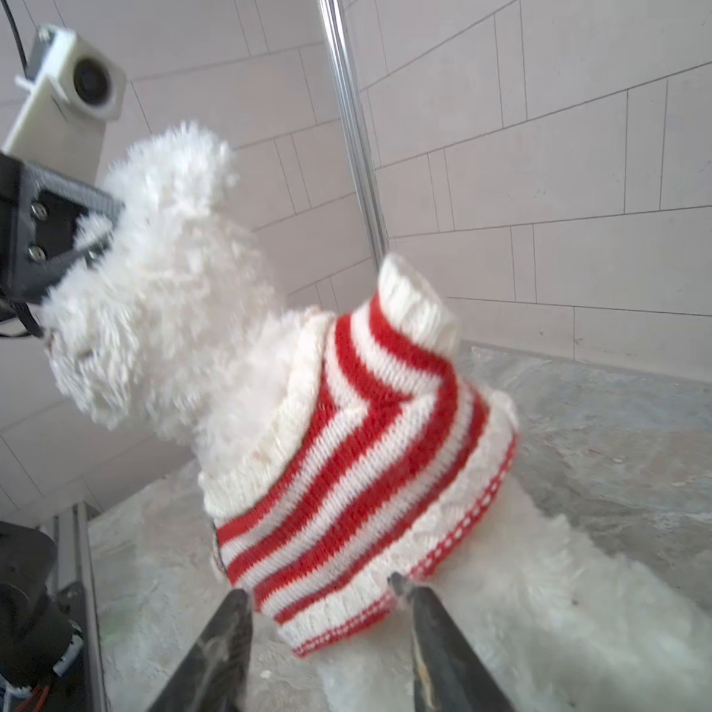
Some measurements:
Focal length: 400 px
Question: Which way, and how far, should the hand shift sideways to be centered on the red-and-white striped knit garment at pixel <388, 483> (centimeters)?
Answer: 2.3 centimeters to the right

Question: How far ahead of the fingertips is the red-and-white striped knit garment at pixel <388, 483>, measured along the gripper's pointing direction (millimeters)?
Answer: around 42 millimeters

